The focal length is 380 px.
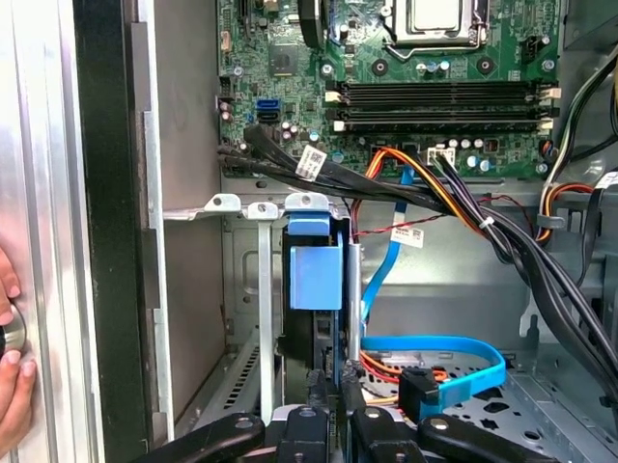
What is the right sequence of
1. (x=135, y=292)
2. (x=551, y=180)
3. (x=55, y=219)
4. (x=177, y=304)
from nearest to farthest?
1. (x=135, y=292)
2. (x=177, y=304)
3. (x=551, y=180)
4. (x=55, y=219)

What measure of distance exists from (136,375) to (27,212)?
0.263m

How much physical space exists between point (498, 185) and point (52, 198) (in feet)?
1.201

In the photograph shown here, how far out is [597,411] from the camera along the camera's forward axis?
23.0cm

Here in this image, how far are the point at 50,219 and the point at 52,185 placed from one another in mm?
29

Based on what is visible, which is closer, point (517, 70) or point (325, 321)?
point (325, 321)

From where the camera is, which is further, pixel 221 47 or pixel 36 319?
pixel 36 319

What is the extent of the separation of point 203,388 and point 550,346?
0.251 m

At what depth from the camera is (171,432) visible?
0.160 m

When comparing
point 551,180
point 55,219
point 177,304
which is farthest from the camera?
point 55,219

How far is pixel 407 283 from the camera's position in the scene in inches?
12.31

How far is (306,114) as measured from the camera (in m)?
0.284

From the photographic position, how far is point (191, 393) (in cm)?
22.6

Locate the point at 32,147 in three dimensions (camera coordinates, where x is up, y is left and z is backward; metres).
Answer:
(0.076, 0.234, -0.321)

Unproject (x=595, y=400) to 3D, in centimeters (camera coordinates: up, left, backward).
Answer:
(-10.1, -17.7, -23.3)

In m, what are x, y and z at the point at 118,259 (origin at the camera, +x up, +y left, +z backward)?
(-0.009, 0.071, -0.143)

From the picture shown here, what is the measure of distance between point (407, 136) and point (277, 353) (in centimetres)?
18.6

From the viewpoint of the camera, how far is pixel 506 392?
265 millimetres

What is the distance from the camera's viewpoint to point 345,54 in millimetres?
278

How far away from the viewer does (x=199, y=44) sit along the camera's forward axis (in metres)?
0.252

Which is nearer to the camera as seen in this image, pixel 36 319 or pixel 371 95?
pixel 371 95

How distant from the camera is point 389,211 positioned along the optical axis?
0.295m

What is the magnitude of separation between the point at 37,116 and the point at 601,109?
443mm
